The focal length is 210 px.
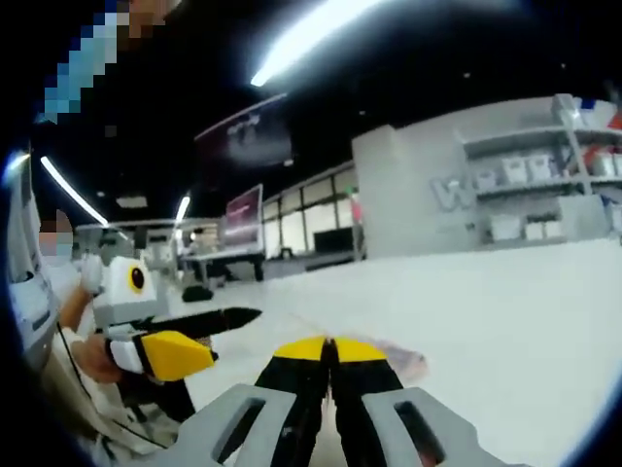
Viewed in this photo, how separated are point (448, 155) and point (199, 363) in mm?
3094

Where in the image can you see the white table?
(505, 302)

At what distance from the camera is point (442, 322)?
23.7cm

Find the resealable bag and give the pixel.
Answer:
[394, 358]

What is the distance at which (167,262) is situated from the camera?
15.580ft

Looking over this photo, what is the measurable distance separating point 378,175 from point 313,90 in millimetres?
1573

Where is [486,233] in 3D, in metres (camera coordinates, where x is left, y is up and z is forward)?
(-2.017, 0.106, 1.992)

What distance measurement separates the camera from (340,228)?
13.683ft

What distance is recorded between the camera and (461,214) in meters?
2.272

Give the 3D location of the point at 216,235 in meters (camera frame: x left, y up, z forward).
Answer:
(3.047, 0.186, 5.285)

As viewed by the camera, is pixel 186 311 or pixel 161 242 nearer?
pixel 186 311

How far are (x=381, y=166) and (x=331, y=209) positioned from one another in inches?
68.00

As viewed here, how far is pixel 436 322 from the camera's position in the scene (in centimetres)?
24.1

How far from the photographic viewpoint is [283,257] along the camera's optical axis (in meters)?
2.771

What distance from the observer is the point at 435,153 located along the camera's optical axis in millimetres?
2393

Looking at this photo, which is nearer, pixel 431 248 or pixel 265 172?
pixel 265 172

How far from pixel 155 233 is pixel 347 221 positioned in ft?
17.947

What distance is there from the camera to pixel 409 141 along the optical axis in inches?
102.85

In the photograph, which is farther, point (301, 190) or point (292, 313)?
point (301, 190)
